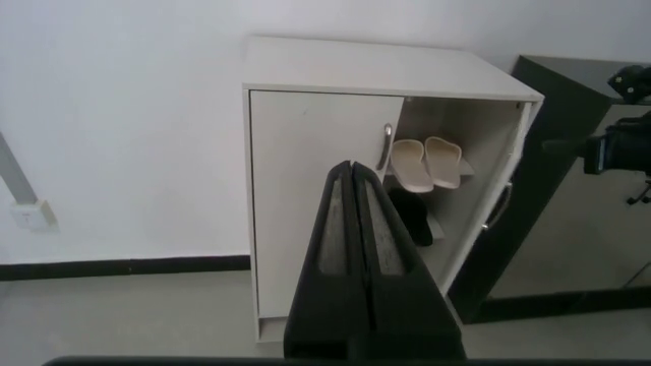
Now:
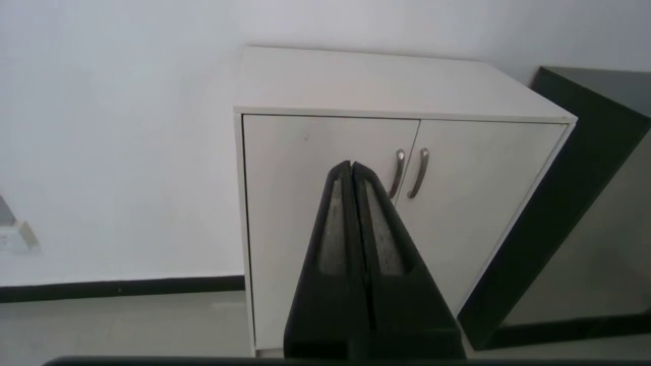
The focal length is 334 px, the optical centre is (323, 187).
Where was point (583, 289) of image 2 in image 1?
[562, 263]
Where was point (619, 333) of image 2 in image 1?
[600, 310]
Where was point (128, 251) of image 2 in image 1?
[139, 231]
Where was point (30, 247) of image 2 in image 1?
[49, 224]
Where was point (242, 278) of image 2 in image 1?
[248, 259]
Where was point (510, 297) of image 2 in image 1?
[494, 270]
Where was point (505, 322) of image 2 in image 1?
[490, 295]
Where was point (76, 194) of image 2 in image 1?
[93, 175]
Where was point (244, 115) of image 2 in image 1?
[251, 91]
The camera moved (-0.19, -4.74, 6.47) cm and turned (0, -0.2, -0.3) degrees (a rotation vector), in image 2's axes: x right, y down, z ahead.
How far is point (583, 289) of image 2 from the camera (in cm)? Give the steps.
Match in image 1: (562, 263)
Lens distortion: small
Without the rotation = (562, 263) rotated by (0, 0.2, 0.3) degrees = (563, 264)
Shift in y = 264 - 289 = -25 px
Pixels from centre = 264 - 187 = 77 px
Depth = (focal length × move down - pixels from centre × move ahead) / shift = (334 × (-4.74) - 77 × 6.47) / (-25) = (-1583.16 - 498.19) / (-25) = -2081.35 / (-25) = 83.3 cm
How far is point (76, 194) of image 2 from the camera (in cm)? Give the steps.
Match in image 1: (93, 175)
Lens distortion: small
Without the rotation = (93, 175) rotated by (0, 0.2, 0.3) degrees = (95, 174)
Shift in y = 174 - 194 = -20 px
Pixels from centre = 174 - 187 = -13 px
Depth = (focal length × move down - pixels from centre × move ahead) / shift = (334 × (-4.74) - (-13) × 6.47) / (-20) = (-1583.16 - (-84.11)) / (-20) = -1499.05 / (-20) = 75.0 cm
